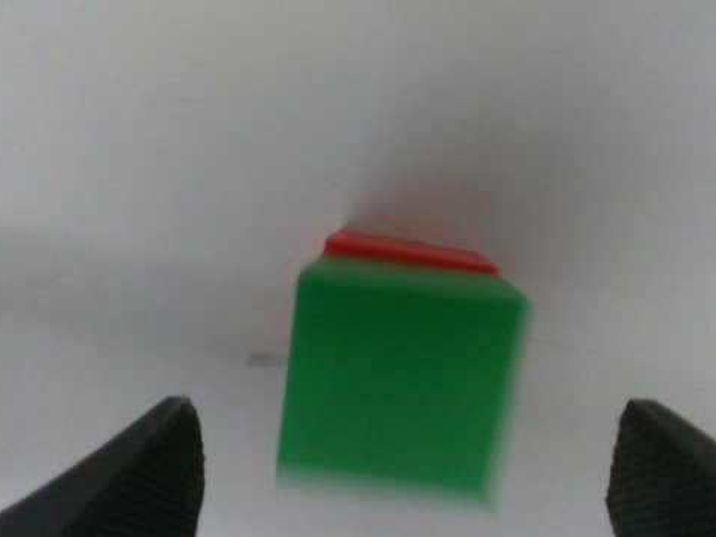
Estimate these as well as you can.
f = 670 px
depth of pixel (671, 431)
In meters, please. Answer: Approximately 0.102 meters.
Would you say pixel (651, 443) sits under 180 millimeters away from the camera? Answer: yep
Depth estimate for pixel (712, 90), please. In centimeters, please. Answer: It's about 22.8 centimeters away.
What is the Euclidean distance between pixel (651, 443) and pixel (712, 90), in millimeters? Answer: Somewhere around 171 millimeters.
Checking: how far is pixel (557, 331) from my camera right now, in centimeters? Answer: 24.0 centimeters from the camera.
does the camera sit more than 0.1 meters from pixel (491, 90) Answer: yep
